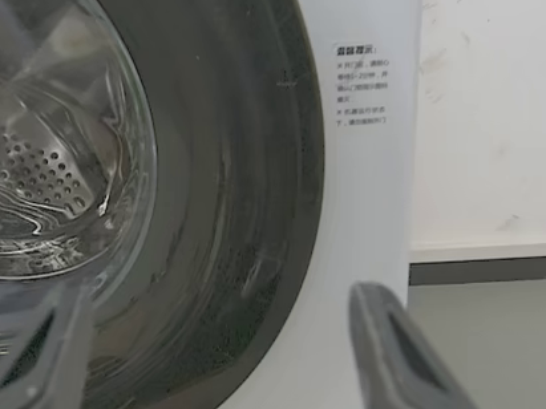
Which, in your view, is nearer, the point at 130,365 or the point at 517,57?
the point at 130,365

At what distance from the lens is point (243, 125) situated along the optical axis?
35.6 centimetres

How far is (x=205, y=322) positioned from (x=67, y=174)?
152 millimetres

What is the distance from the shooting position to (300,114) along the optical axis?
343 mm

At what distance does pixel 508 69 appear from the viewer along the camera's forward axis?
895 millimetres

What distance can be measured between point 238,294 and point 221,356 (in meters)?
0.047

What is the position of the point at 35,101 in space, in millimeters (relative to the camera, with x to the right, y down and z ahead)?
(-162, -70, 441)

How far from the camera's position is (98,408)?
0.445m

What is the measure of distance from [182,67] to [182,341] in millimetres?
175

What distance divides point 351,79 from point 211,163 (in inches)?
3.47

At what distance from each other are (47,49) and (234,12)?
15.1 cm

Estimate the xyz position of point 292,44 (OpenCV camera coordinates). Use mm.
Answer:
(9, -77, 329)

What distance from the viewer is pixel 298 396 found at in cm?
46.5

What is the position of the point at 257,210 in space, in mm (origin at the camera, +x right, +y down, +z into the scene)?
(-10, 3, 370)

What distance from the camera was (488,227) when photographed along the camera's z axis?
986mm

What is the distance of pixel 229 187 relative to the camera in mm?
373

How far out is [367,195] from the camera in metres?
0.396

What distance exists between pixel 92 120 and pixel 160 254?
106 millimetres

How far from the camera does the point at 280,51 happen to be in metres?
0.333
